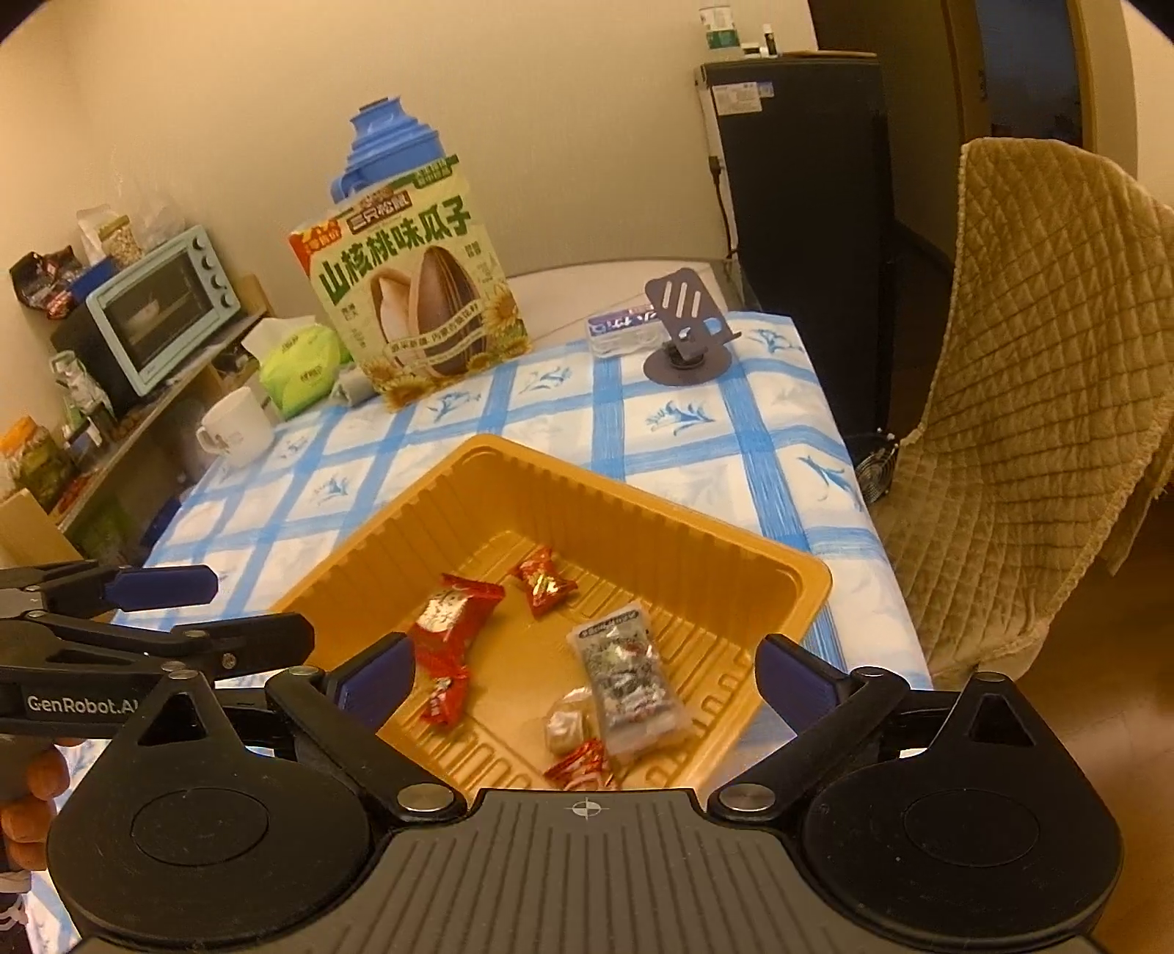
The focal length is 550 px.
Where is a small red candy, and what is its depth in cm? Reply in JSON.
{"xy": [543, 579], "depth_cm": 34.2}
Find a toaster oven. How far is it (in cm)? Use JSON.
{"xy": [161, 309], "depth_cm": 101.6}
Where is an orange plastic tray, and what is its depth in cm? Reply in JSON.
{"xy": [624, 500], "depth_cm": 30.9}
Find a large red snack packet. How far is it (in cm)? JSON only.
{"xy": [456, 621], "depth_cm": 32.3}
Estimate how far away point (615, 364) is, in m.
0.554
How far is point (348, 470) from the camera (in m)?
0.546
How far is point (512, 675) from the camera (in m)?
0.316
